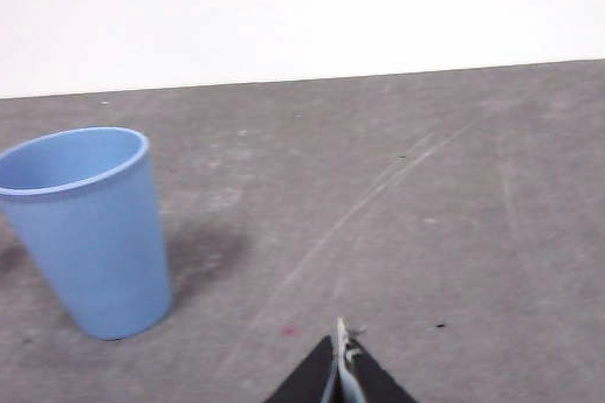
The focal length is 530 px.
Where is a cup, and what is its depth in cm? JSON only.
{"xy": [75, 194], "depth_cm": 25.4}
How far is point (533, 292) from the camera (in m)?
0.327
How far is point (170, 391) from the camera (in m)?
0.279
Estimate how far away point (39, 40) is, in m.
0.701
